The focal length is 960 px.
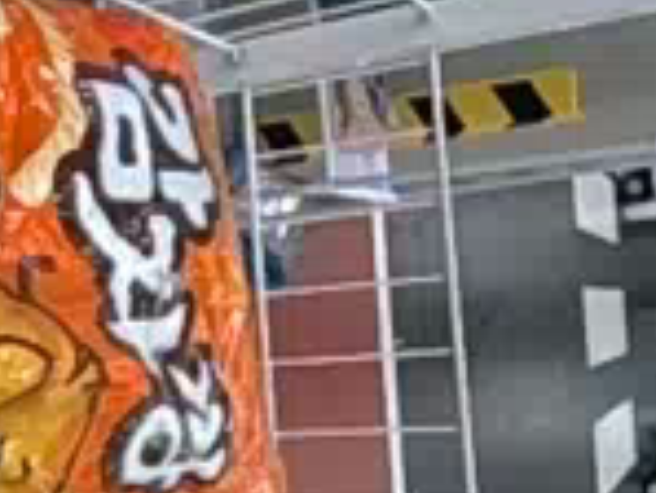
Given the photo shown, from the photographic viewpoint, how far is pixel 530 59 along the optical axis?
6.593ft

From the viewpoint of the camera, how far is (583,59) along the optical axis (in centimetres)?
196.3

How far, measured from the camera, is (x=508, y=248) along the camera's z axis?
17.411ft

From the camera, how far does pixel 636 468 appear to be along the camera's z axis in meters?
7.738

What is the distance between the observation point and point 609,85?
6.361 feet

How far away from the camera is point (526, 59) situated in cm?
201.6

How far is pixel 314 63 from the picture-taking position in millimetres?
368

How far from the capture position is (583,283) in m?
6.842

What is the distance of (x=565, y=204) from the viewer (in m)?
6.672
